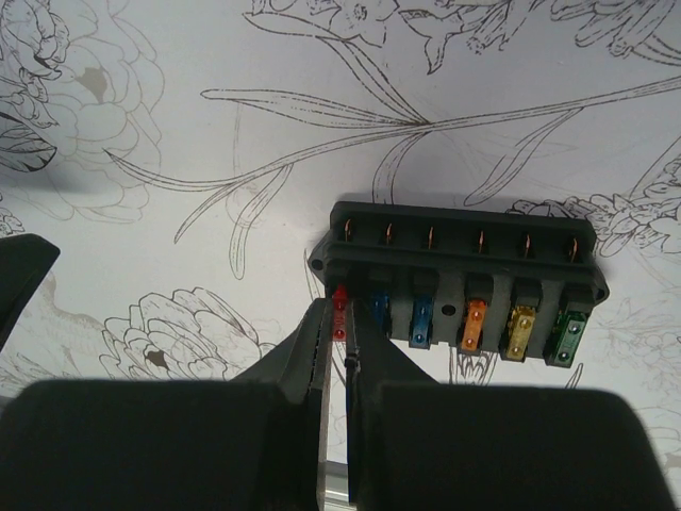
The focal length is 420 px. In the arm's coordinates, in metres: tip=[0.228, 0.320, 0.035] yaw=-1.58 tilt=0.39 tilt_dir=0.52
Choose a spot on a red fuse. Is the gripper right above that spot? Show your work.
Red fuse: at (338, 297)
Where the gripper would land: (347, 258)
Offset right in the picture ≈ 0.004 m
Offset up in the picture ≈ 0.005 m, after correcting for the viewing angle (in raw pixels, the point is below the landing spot)
Picture right, in the arm's axes = (cos(yaw), sin(yaw)) = (cos(-1.58), sin(-1.58)) = (-0.009, -1.000)
Picture up, in the arm's axes = (-sin(yaw), cos(yaw)) = (1.000, -0.009)
Move = offset right × picture right + offset up × picture up = 0.004 × (-0.009, -1.000) + 0.005 × (1.000, -0.009) = (0.005, -0.004) m
New position = tip + move = (0.228, 0.320) + (0.005, -0.004) = (0.233, 0.316) m
Distance to move = √(0.005² + (-0.004)²) = 0.006 m
Lined up (within 0.02 m)? 0.006 < 0.02, so yes
